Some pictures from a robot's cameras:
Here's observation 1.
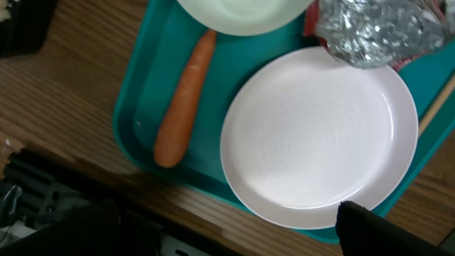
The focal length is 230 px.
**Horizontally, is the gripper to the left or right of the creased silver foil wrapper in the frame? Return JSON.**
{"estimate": "left"}

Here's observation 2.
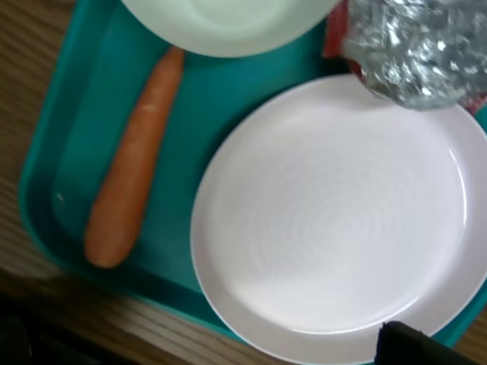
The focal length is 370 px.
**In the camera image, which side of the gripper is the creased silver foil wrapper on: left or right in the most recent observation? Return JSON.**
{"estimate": "right"}

